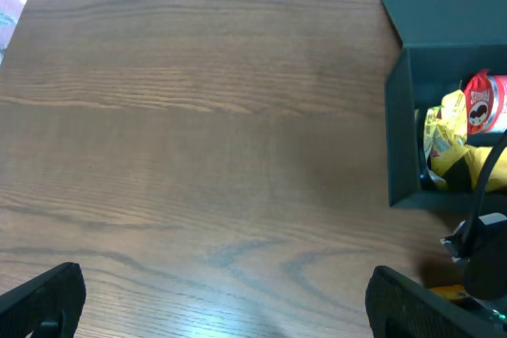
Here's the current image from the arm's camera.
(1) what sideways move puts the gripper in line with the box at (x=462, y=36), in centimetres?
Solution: Right by 28.0 centimetres
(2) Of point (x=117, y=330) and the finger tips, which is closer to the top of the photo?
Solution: The finger tips
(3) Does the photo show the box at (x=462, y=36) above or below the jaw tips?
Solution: Above
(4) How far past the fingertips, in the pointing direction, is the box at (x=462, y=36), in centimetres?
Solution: 32.1 centimetres
